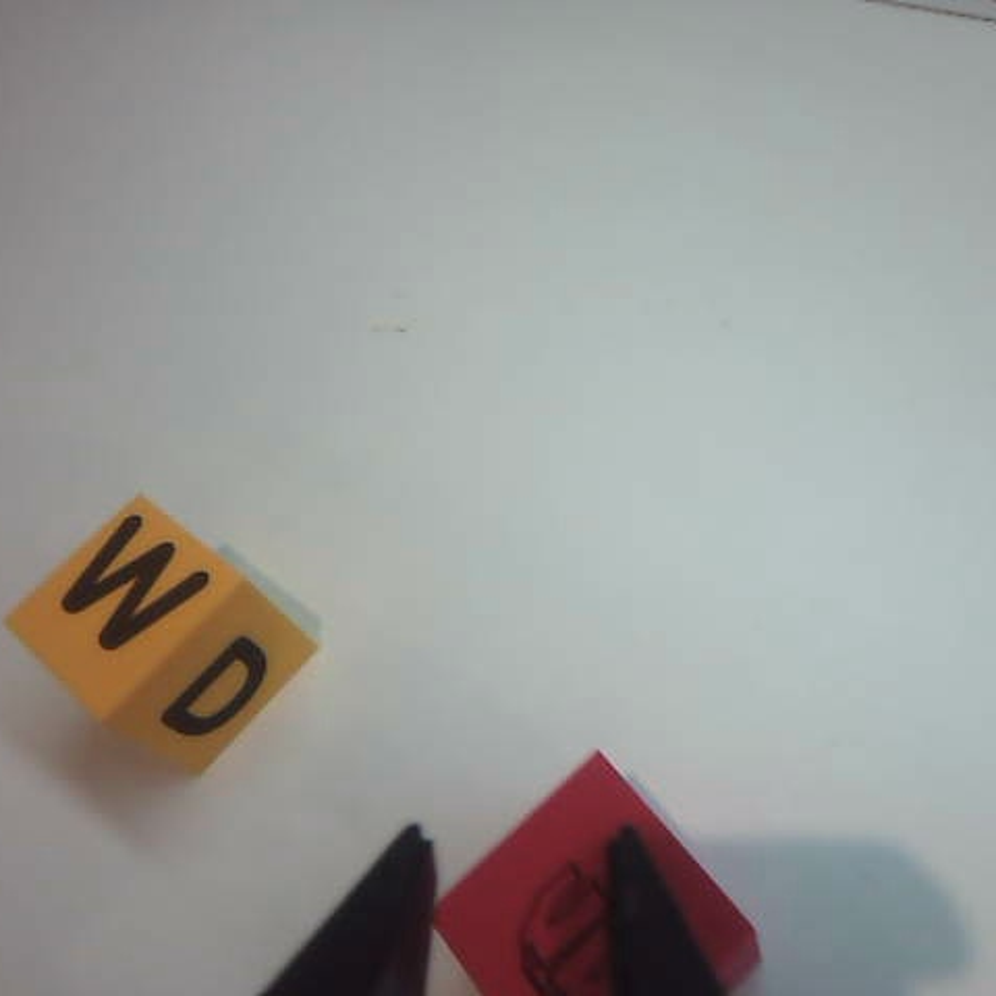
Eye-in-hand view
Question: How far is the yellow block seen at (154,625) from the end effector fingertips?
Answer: ~19.8 cm

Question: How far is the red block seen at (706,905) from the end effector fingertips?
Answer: ~11.6 cm

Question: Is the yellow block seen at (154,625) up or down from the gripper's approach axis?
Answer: down

